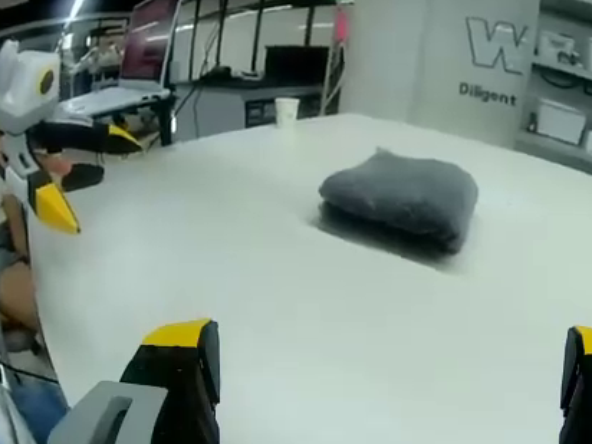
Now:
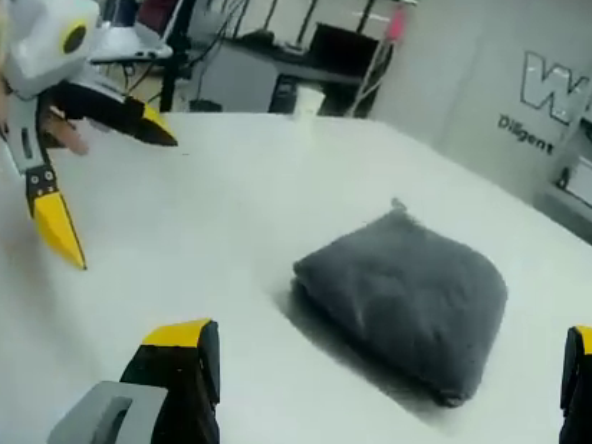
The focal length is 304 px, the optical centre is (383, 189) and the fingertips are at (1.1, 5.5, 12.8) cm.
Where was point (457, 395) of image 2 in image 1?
[452, 238]
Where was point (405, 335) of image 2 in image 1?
[404, 206]
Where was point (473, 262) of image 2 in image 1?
[448, 168]
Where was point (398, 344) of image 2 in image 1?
[401, 216]
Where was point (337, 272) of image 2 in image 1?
[348, 183]
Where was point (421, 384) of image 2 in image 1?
[424, 236]
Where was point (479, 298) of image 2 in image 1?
[456, 185]
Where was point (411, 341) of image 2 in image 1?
[409, 209]
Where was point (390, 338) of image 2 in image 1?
[394, 213]
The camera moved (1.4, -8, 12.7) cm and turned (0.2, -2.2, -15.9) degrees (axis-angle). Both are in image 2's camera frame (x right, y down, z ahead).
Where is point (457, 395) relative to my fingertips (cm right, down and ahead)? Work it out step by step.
In image 1: (452, 238)
Lens distortion: too large to triangulate
Estimated depth ≈ 18.3 cm
Right of the camera ≈ 5.5 cm
Down from the camera ≈ 15.3 cm
From the fingertips = (right, down, depth) − fingertips = (5.5, 15.3, 18.3) − (1.1, 5.5, 12.8) = (4.4, 9.8, 5.5) cm
Would closing now pinch that exact spot? no
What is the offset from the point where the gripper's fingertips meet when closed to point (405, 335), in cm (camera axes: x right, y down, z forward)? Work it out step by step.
In image 1: (404, 206)
Lens distortion: too large to triangulate
Estimated depth ≈ 20.6 cm
Right of the camera ≈ 1.6 cm
Down from the camera ≈ 10.8 cm
From the fingertips = (right, down, depth) − fingertips = (1.6, 10.8, 20.6) − (1.1, 5.5, 12.8) = (0.5, 5.3, 7.8) cm
Would closing now pinch that exact spot? no
